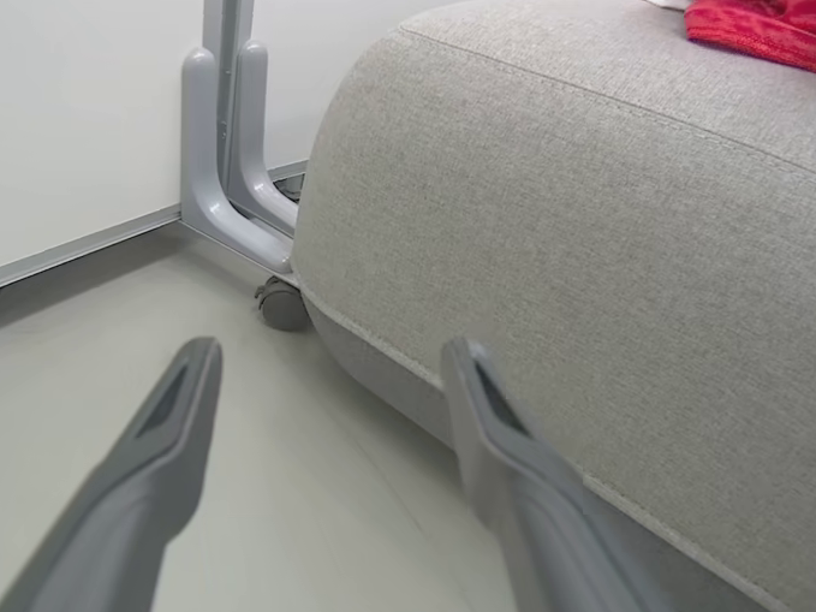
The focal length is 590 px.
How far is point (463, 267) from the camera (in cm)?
37.6
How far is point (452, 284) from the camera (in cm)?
38.6
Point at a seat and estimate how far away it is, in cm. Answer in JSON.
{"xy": [725, 259], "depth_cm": 28.4}
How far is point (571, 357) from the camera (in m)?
0.35
